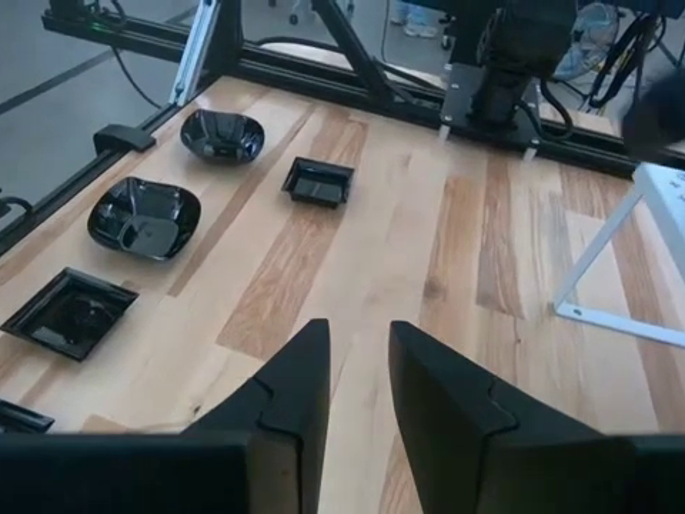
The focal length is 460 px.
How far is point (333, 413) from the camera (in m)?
0.296
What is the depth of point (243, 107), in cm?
57.6
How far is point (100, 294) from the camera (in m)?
0.330
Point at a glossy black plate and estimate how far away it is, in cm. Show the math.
Position in the image: (221, 136)
Edges: (182, 132), (262, 143)
Size in pixels = √((262 − 182)² + (143 − 132)²) = 81 px
True size ≈ 8.4 cm
Depth = focal length × true size ÷ size in pixels = 460 × 8.4 ÷ 81 = 47.7 cm
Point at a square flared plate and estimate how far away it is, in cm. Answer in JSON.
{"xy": [66, 319], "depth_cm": 31.6}
